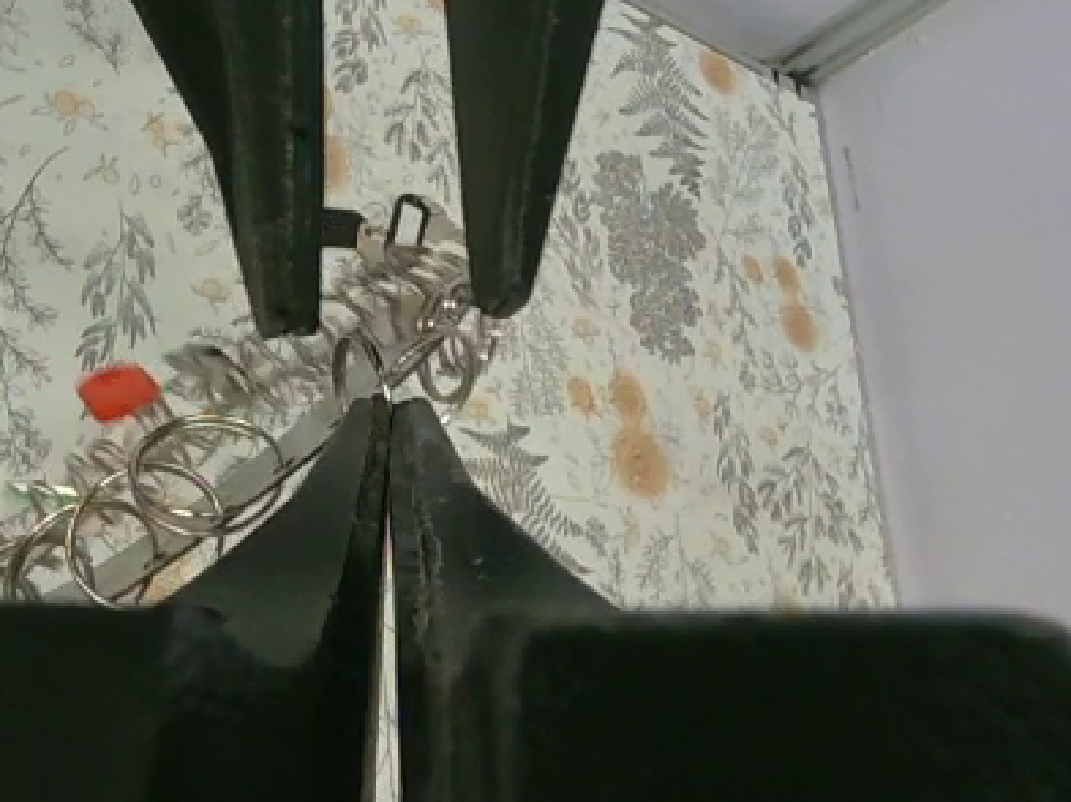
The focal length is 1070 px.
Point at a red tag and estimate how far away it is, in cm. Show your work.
Position in the image: (113, 394)
Edge pixels: (88, 406), (149, 376)
Size in pixels = sqrt((149 - 88)**2 + (406 - 376)**2) = 68 px
Real size ~ 3.0 cm
Distance from the camera = focal length * real size / size in pixels = 1070 * 3.0 / 68 = 47.2 cm
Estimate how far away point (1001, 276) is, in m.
0.76
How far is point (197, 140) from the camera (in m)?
0.55
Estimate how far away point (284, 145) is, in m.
0.12
